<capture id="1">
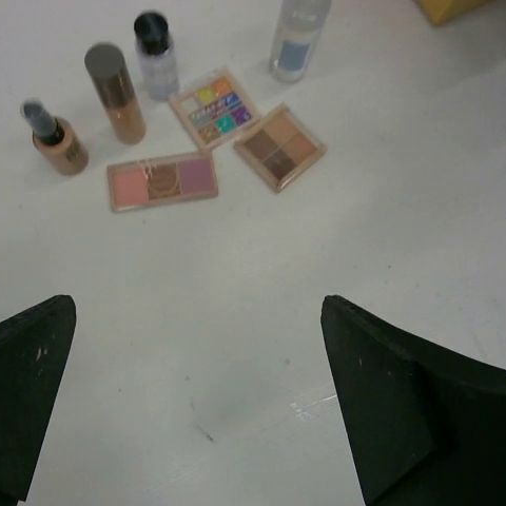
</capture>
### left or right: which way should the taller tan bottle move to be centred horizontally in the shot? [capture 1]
right

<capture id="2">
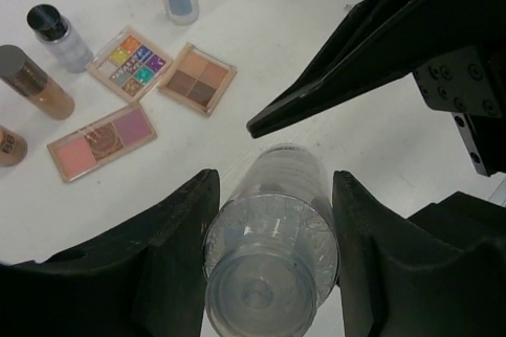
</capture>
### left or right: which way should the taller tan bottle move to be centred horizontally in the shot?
right

